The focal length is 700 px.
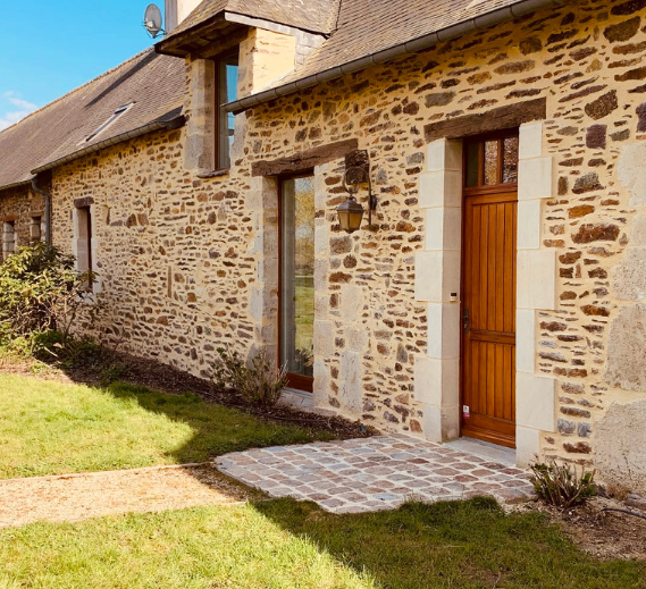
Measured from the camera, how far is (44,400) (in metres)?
7.40

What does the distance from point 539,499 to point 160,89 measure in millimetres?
9935

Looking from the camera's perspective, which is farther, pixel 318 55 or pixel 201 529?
pixel 318 55

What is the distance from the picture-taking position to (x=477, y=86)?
5.43m

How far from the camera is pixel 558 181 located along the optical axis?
4814 mm

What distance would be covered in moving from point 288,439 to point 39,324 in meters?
6.39

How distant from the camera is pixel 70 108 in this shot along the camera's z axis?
58.1 feet

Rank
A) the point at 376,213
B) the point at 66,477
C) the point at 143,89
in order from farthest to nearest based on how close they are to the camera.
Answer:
1. the point at 143,89
2. the point at 376,213
3. the point at 66,477

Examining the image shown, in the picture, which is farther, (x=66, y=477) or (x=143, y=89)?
(x=143, y=89)

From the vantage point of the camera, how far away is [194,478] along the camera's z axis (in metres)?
4.96

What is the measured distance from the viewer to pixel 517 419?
16.8 feet

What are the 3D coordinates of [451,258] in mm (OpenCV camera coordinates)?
(1062, -301, 5804)

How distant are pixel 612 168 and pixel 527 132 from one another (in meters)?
0.76

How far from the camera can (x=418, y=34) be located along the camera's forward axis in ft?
18.4

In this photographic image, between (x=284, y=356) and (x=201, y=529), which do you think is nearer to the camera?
(x=201, y=529)

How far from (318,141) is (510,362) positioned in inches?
119

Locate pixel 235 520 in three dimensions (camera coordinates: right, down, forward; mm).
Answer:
(-501, 1296, 4054)

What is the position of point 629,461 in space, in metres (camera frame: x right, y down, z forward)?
(1.91, 1.04, 4.34)

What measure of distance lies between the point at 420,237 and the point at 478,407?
151 cm

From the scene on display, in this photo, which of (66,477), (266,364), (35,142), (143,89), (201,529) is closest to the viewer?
(201,529)

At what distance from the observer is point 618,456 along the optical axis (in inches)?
174

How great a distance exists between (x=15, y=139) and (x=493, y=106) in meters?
18.7

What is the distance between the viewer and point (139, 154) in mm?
10632
